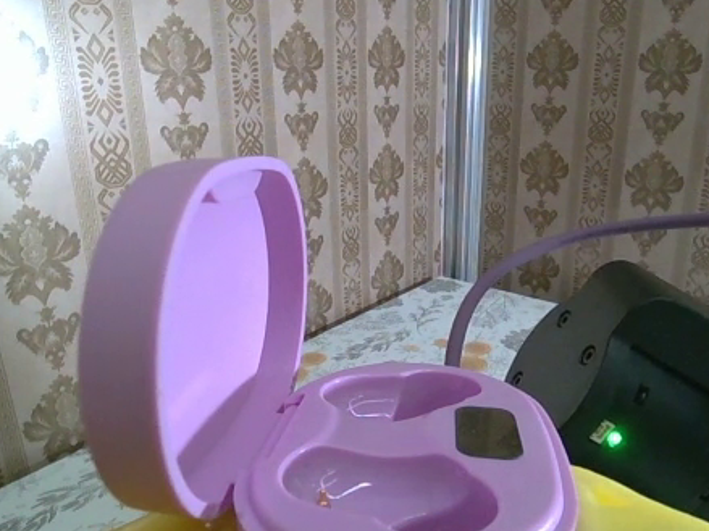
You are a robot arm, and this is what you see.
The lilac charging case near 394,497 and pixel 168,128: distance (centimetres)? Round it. Roughly 52 cm
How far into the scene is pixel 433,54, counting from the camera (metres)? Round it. Roughly 0.81 m
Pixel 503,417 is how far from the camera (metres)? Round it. Roughly 0.09 m
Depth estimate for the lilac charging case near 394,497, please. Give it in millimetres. Roughly 73 mm
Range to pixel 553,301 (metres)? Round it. Roughly 0.85 m
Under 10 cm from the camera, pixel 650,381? Nope
